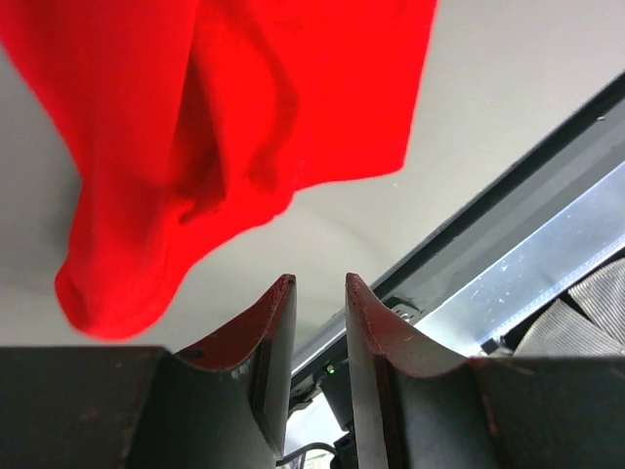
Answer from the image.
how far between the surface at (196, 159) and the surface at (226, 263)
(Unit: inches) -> around 3.3 inches
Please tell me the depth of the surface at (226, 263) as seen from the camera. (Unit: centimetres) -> around 21.8 centimetres
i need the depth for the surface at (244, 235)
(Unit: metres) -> around 0.208 metres
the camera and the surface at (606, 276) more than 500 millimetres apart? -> yes
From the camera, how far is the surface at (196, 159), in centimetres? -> around 14.9 centimetres
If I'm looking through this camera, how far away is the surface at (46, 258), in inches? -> around 6.2 inches
